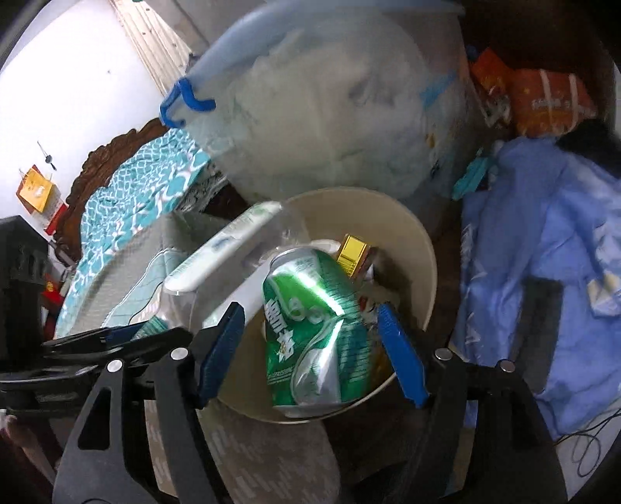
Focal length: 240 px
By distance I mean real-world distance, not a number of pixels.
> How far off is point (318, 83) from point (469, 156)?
Close to 44.9 cm.
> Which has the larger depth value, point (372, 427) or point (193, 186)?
Point (193, 186) is further away.
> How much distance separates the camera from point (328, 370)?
Roughly 10.9 cm from the viewpoint.
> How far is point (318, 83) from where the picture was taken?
About 15.1 cm from the camera.
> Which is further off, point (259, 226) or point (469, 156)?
Point (469, 156) is further.
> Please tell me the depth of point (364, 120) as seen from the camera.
17.2 cm from the camera.
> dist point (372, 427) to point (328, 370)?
About 21.6 cm, straight-line.
